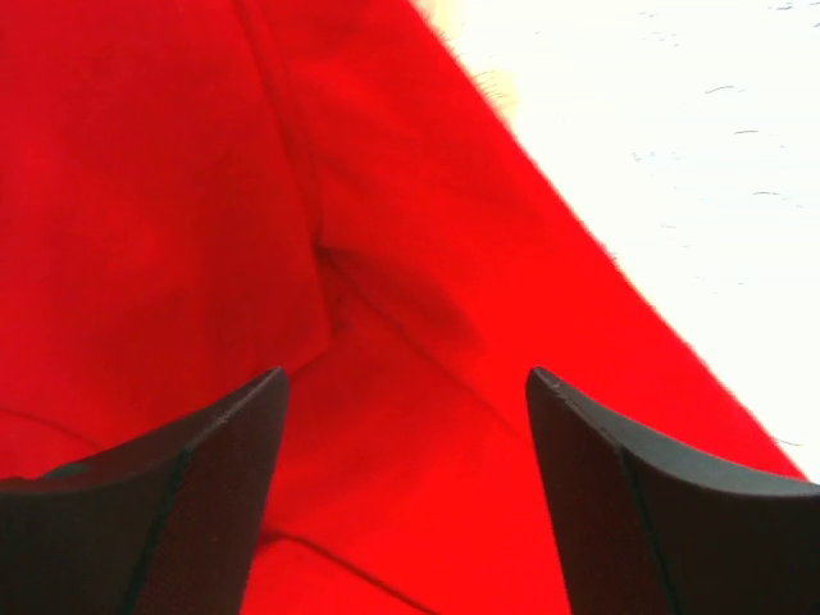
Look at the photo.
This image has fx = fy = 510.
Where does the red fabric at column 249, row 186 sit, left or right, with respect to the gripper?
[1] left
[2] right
1
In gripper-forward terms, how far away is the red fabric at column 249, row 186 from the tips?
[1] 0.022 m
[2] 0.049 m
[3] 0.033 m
2
